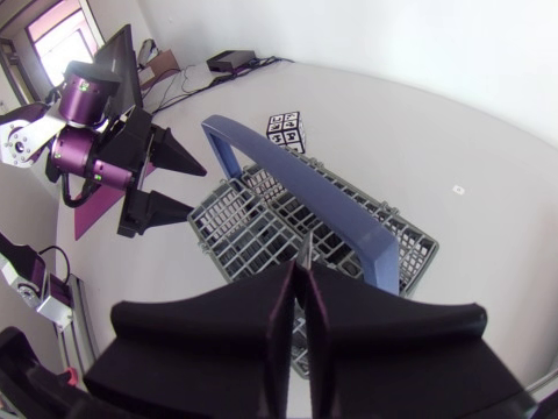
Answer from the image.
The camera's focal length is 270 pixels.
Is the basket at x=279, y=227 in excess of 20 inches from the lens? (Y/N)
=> N
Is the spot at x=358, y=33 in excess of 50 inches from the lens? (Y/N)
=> N
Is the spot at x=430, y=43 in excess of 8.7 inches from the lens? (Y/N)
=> Y
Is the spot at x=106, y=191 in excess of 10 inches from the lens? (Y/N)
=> Y
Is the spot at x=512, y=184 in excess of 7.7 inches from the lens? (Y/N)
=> Y
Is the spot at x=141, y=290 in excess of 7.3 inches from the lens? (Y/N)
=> Y
